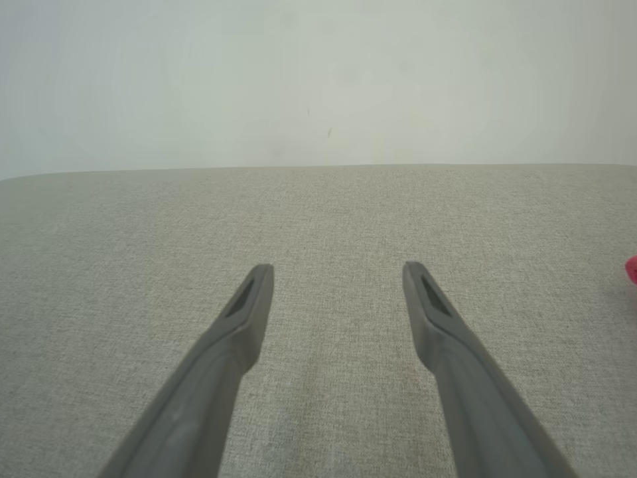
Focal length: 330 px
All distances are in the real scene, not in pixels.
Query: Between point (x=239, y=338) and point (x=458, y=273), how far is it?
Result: ~7.1 in
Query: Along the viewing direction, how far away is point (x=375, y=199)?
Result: ~12.7 in
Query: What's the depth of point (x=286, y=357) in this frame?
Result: ~7.2 in
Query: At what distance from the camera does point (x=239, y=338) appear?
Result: ~3.2 in
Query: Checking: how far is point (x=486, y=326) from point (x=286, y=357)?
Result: ~4.6 in
